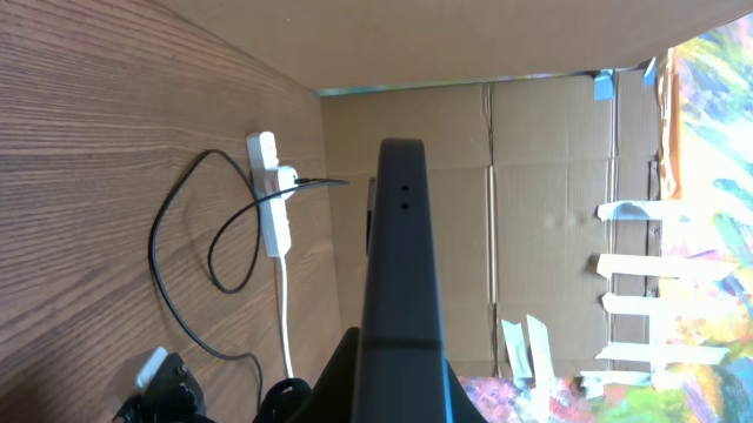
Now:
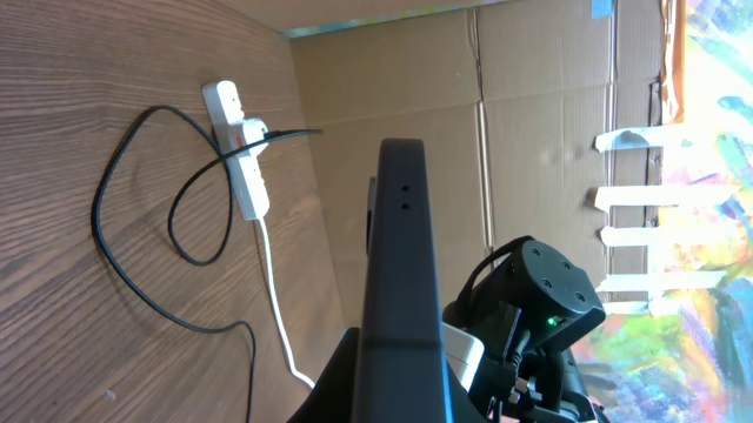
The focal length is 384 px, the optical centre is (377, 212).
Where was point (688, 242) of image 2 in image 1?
[690, 316]
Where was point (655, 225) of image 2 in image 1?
[656, 295]
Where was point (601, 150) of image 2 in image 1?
[603, 219]
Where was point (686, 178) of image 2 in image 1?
[685, 251]
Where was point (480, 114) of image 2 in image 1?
[490, 177]
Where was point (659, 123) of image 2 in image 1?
[658, 198]
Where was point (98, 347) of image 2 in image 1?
[140, 354]
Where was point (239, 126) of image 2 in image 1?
[274, 171]
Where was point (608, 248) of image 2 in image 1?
[610, 315]
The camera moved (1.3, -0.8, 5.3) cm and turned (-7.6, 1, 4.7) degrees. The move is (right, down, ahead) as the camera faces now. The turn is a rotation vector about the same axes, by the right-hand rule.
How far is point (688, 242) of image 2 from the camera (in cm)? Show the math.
Match in image 1: (690, 316)
Lens distortion: small
Corrected for the turn = (690, 316) rotated by (7.6, -1, -4.7) degrees = (677, 237)
Disparity in x = 677 - 688 = -11 px
Pixels from centre = 677 - 377 = 300 px
Depth = (focal length * move right - pixels from centre * move ahead) / disparity = (384 * 1.3 - 300 * 5.3) / (-11) = (499.2 - 1590) / (-11) = -1090.8 / (-11) = 99.2 cm
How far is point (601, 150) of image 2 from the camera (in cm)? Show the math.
Match in image 1: (603, 219)
Lens distortion: small
Corrected for the turn = (603, 219) rotated by (7.6, -1, -4.7) degrees = (594, 150)
Disparity in x = 594 - 601 = -7 px, too small to triangulate
Depth by eye ~ 92.6 cm
